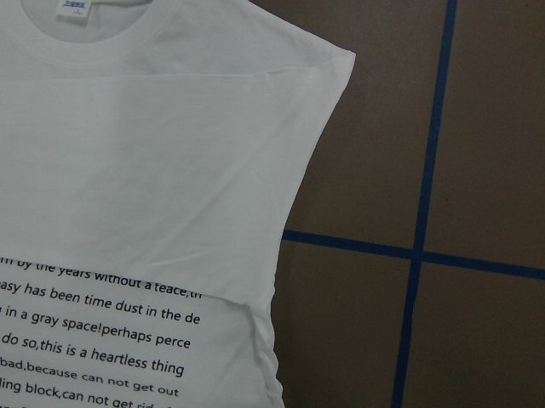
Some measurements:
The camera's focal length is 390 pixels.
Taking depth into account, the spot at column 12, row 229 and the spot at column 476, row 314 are 0.441m apart.
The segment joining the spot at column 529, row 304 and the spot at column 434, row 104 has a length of 0.213m.
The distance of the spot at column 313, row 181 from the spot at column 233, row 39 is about 0.160m.
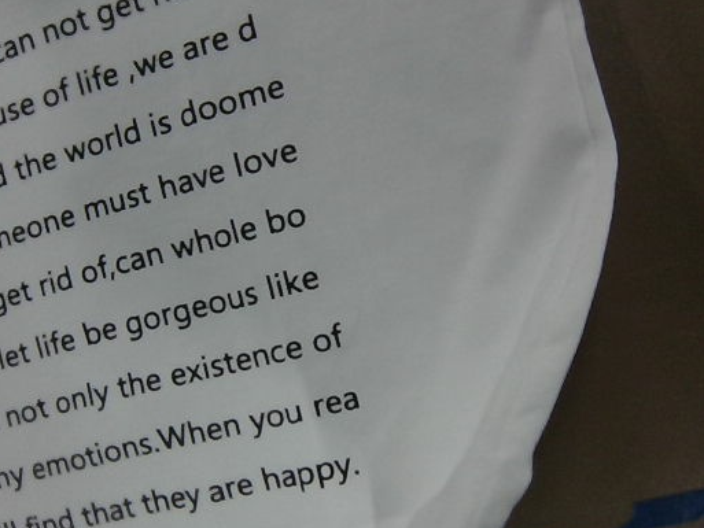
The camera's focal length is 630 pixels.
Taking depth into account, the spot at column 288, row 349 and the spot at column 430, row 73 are 0.107m apart.
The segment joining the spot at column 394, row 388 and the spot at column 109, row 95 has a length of 0.148m.
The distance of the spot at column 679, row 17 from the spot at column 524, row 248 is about 0.088m.
